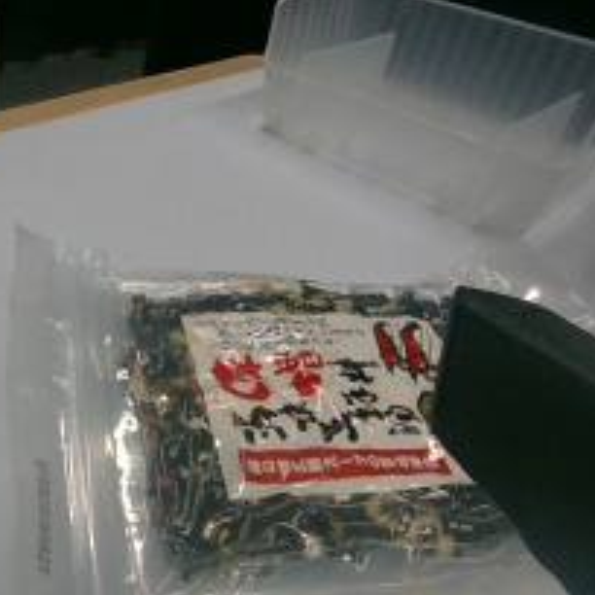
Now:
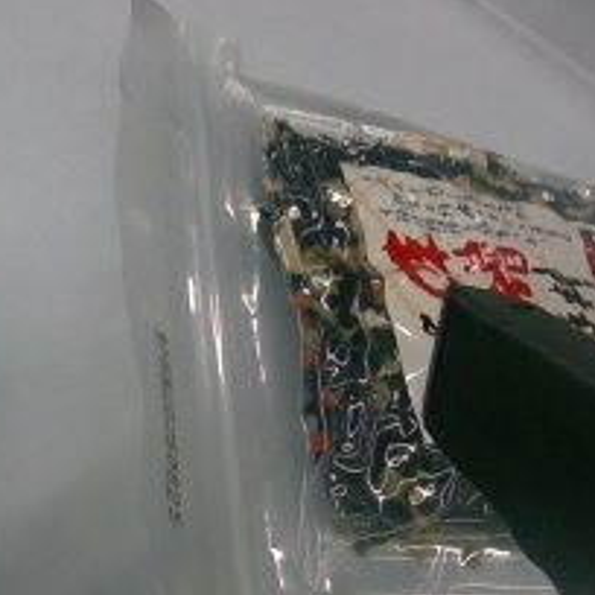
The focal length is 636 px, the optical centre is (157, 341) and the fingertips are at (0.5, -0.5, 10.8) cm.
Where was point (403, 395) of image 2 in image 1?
[217, 471]
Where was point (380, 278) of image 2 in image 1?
[202, 394]
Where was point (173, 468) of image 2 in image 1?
[45, 541]
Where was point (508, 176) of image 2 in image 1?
[319, 295]
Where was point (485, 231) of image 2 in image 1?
[291, 342]
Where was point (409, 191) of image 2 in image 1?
[233, 325]
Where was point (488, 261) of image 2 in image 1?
[291, 364]
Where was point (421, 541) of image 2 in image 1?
[230, 565]
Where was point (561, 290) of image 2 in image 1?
[347, 373]
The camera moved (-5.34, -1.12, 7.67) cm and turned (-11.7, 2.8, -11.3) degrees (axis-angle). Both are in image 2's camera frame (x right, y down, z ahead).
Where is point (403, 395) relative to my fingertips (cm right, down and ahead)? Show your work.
Match in image 1: (217, 471)
Lens distortion: small
With the camera's turn undone = (217, 471) rotated by (11.7, -2.8, 11.3) degrees = (172, 346)
Parallax in x = 172 - 403 = -231 px
Pixels from centre = 172 - 157 = 15 px
Depth = (focal length * move right - pixels from centre * move ahead) / parallax = (636 * (-5.34) - 15 * 7.67) / (-231) = (-3396.24 - 115.05) / (-231) = -3511.29 / (-231) = 15.2 cm
Right of the camera = (x - centre x) * depth / focal length = (403 - 157) * 15.2 / 636 = 5.9 cm
Down from the camera = (y - centre y) * depth / focal length = (395 - 341) * 15.2 / 636 = 1.3 cm
From the fingertips = (right, down, depth) - fingertips = (5.9, 1.3, 15.2) - (0.5, -0.5, 10.8) = (5.4, 1.8, 4.4) cm
Between the fingers? no
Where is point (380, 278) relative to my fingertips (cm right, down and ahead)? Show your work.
Match in image 1: (202, 394)
Lens distortion: small
With the camera's turn undone = (202, 394) rotated by (11.7, -2.8, 11.3) degrees = (173, 269)
Parallax in x = 173 - 380 = -207 px
Pixels from centre = 173 - 157 = 16 px
Depth = (focal length * move right - pixels from centre * move ahead) / parallax = (636 * (-5.34) - 16 * 7.67) / (-207) = (-3396.24 - 122.72) / (-207) = -3518.96 / (-207) = 17.0 cm
Right of the camera = (x - centre x) * depth / focal length = (380 - 157) * 17.0 / 636 = 6.0 cm
Down from the camera = (y - centre y) * depth / focal length = (278 - 341) * 17.0 / 636 = -1.7 cm
From the fingertips = (right, down, depth) - fingertips = (6.0, -1.7, 17.0) - (0.5, -0.5, 10.8) = (5.5, -1.2, 6.2) cm
Between the fingers? no
